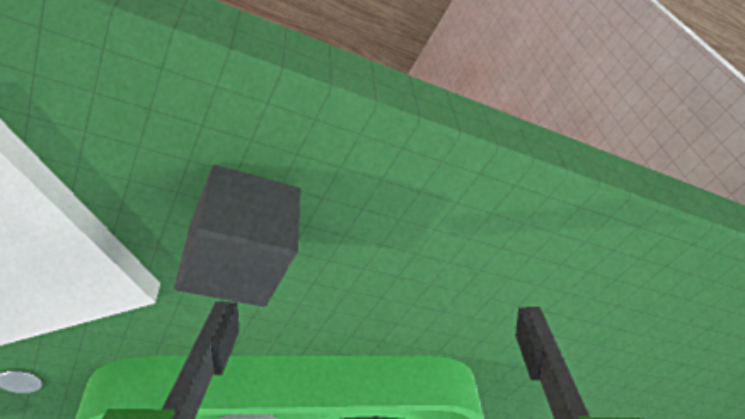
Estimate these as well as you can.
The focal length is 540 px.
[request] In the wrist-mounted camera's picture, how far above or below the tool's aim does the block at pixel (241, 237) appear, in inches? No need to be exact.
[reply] up by 1
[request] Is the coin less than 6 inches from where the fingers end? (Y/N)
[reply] N
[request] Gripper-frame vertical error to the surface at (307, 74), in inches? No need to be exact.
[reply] up by 3
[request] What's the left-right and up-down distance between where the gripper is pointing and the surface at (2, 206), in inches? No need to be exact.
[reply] left by 5, up by 1
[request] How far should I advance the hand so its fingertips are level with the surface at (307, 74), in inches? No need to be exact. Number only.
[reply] 1
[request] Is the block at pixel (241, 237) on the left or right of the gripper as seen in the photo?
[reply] left
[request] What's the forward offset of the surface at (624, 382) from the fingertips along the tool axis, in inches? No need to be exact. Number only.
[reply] 5
